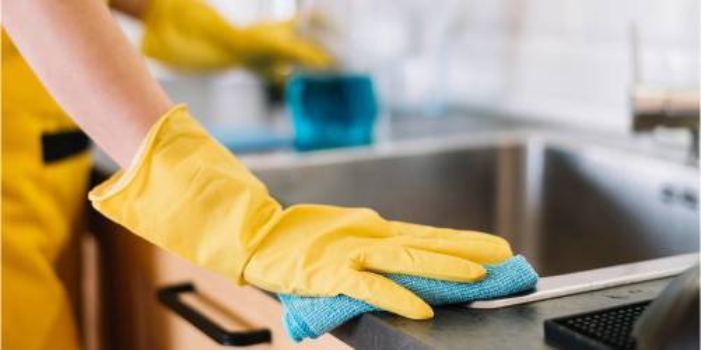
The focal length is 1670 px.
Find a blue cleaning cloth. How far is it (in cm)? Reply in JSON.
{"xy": [427, 289], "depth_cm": 112.9}
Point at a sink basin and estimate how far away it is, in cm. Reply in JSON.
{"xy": [514, 193], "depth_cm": 178.0}
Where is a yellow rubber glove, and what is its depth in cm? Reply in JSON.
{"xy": [274, 237], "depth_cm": 119.5}
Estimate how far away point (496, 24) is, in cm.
197.8
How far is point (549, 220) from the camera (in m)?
1.746
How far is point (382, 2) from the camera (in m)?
2.029
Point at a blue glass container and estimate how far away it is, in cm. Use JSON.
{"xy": [332, 109], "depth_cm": 176.5}
